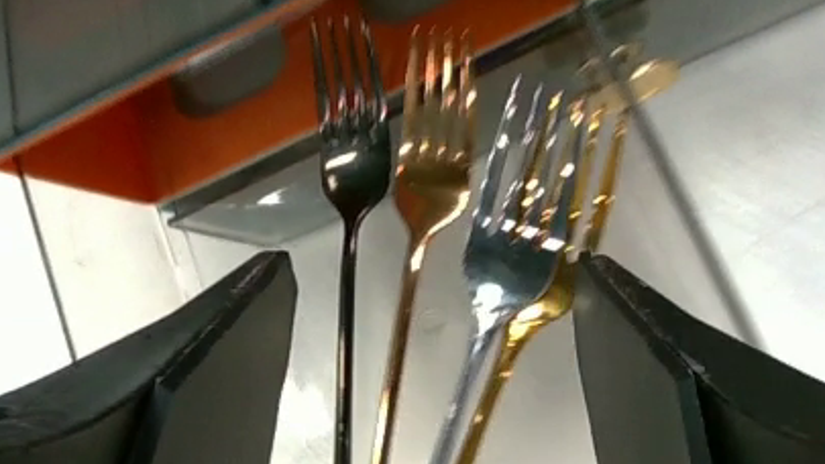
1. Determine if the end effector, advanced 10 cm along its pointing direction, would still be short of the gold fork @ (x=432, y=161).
Nope.
